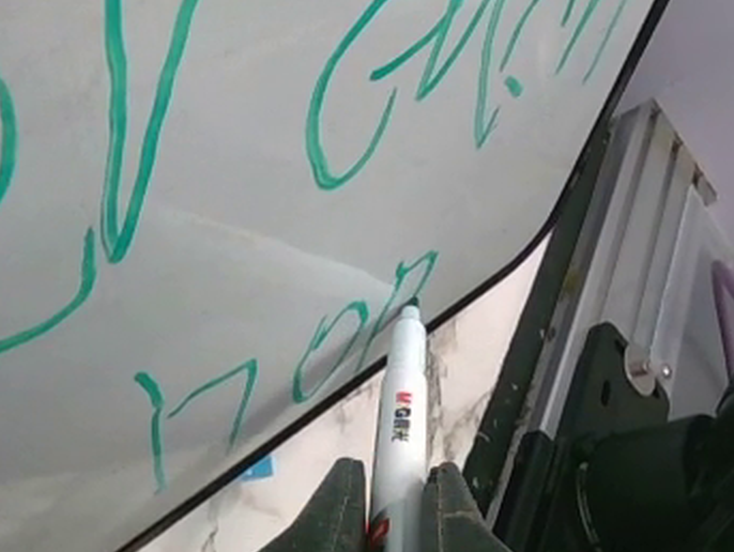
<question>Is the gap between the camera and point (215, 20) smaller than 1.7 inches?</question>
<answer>no</answer>
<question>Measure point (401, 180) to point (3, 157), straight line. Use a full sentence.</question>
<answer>Point (401, 180) and point (3, 157) sit about 3 inches from each other.</answer>
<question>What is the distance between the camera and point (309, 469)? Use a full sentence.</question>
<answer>Relative to the camera, point (309, 469) sits at a depth of 11 inches.</answer>
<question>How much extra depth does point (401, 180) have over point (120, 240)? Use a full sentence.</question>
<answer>The additional distance from the camera to point (401, 180), beyond point (120, 240), is 2 inches.</answer>
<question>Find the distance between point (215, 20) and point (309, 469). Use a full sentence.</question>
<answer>Taking depth into account, point (215, 20) and point (309, 469) are 8 inches apart.</answer>
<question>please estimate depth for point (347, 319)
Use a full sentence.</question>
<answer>The camera sees point (347, 319) at a depth of 7 inches.</answer>
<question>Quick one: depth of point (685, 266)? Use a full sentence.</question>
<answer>Point (685, 266) is at a depth of 21 inches.</answer>
